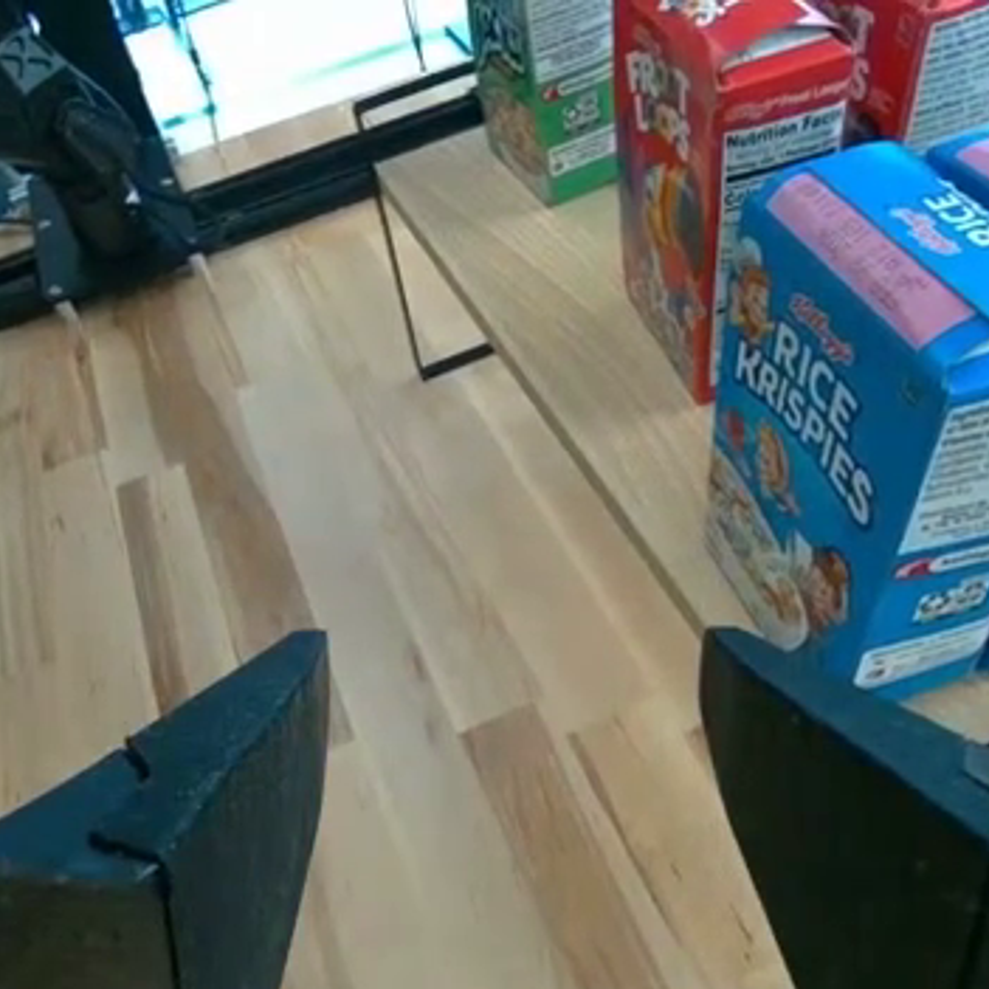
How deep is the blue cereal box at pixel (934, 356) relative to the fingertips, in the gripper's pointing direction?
5.8 centimetres
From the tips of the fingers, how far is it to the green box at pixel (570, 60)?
34.0 centimetres
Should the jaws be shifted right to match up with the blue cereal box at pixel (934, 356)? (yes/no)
yes
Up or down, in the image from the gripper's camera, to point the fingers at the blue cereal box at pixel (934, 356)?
up
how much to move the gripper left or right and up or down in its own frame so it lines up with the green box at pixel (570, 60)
4.3 centimetres to the right; 9.7 centimetres up
